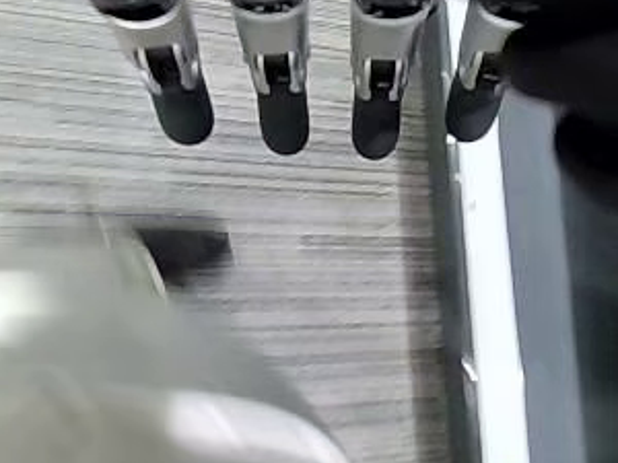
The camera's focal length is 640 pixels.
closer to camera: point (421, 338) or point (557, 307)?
Point (557, 307)

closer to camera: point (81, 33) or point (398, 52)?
Point (398, 52)

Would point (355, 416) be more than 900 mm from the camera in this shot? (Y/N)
N

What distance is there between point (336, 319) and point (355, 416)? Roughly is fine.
104 mm

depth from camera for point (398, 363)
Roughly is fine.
685 mm

